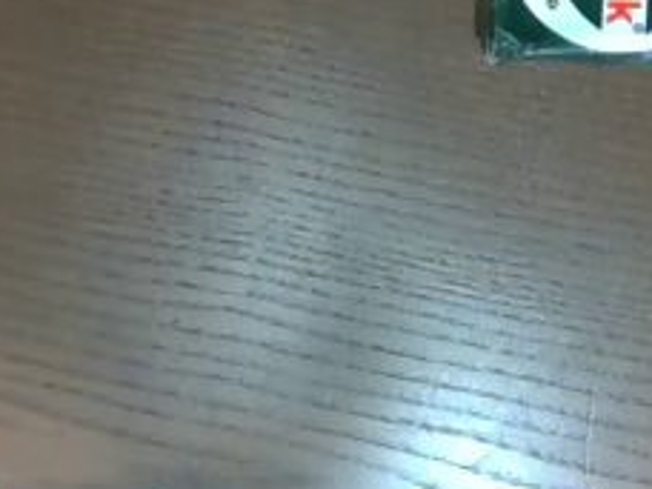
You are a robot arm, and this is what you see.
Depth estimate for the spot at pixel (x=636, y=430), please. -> 10.2 inches
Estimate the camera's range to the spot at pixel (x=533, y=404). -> 10.3 inches
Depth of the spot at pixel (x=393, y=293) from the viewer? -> 10.0 inches
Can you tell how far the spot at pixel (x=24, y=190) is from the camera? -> 10.2 inches
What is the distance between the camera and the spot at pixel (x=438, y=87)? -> 9.2 inches
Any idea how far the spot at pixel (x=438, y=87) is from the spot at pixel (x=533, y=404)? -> 3.7 inches
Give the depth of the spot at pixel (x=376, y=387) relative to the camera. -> 10.4 inches
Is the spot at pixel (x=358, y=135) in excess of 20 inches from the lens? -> no
